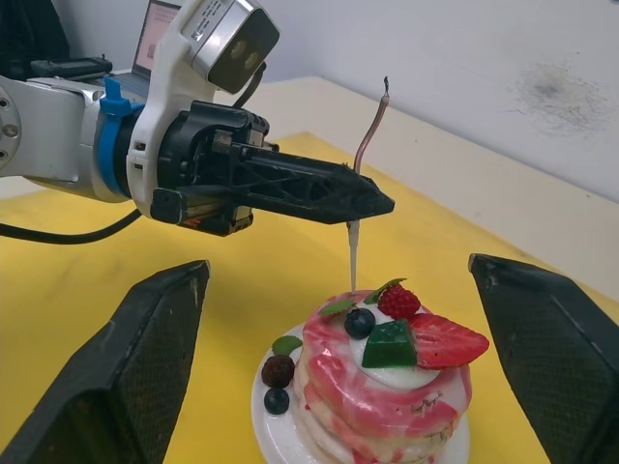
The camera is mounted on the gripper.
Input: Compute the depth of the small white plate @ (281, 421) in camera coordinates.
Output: 19.8 cm
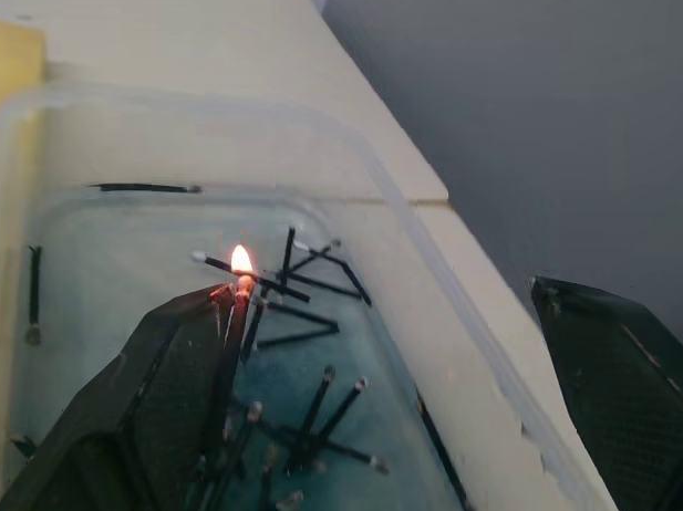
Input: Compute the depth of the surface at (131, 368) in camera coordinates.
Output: 6.5 cm
